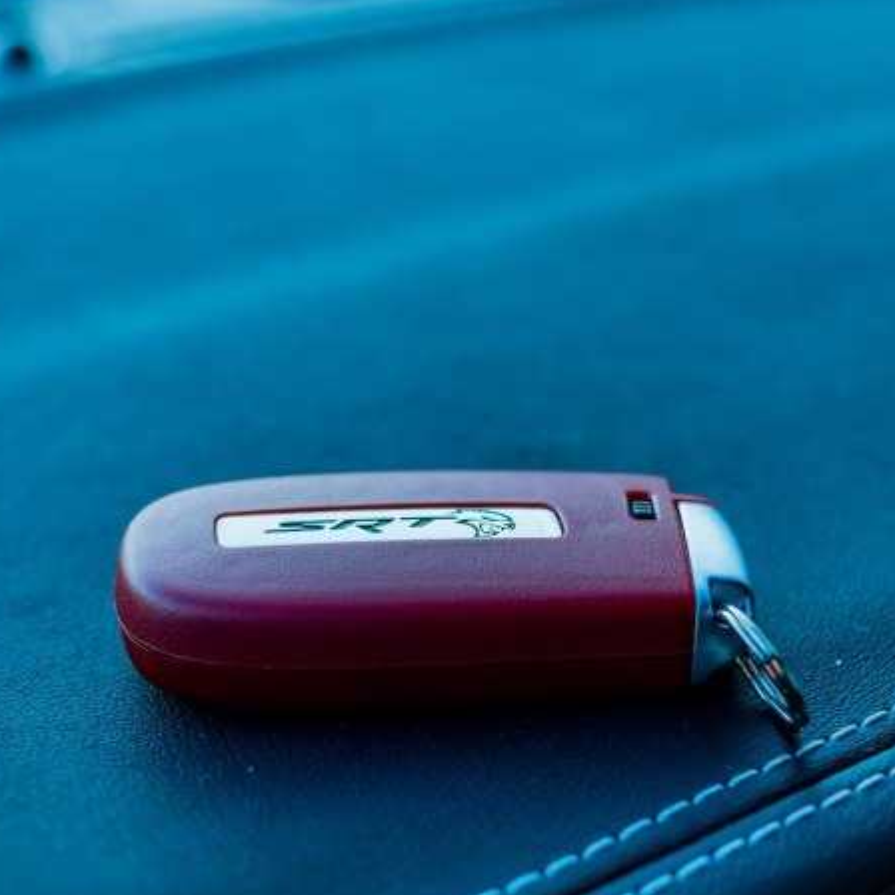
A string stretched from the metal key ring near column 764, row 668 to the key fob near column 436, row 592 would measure 4.2 centimeters.
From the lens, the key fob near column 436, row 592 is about 29.1 centimeters away.
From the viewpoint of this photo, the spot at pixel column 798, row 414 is 37.8 centimeters away.
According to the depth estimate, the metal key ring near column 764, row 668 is 29.9 centimeters from the camera.
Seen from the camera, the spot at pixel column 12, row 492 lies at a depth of 35.9 centimeters.
